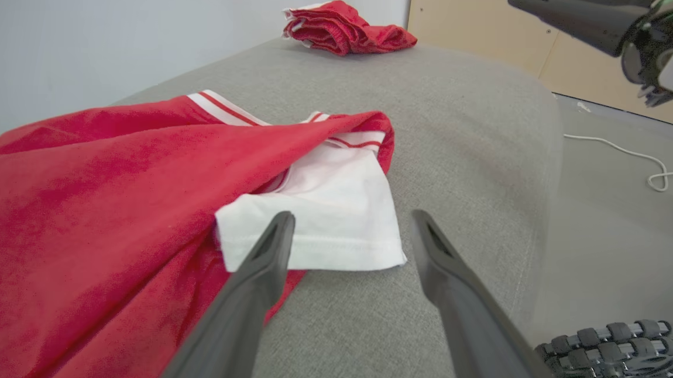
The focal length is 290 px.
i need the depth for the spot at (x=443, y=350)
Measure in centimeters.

Estimated at 15 centimetres.

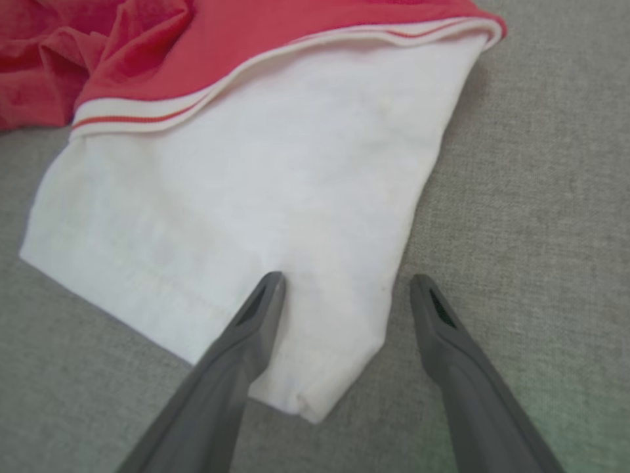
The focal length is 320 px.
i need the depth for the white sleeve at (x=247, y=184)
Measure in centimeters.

Estimated at 11 centimetres.

